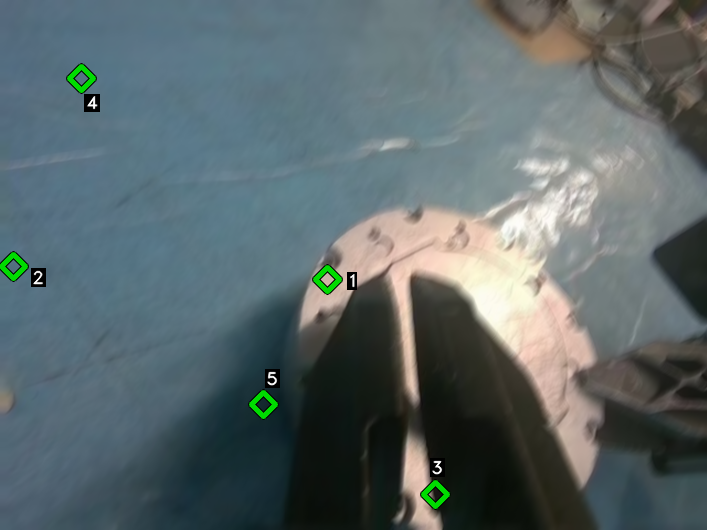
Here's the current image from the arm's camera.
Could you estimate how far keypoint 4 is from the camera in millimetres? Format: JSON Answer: {"value_mm": 164}
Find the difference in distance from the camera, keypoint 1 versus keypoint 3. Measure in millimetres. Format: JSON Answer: {"value_mm": 50}
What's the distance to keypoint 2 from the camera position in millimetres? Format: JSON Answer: {"value_mm": 115}
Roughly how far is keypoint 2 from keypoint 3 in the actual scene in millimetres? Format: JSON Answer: {"value_mm": 119}
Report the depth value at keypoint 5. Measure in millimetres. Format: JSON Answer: {"value_mm": 127}
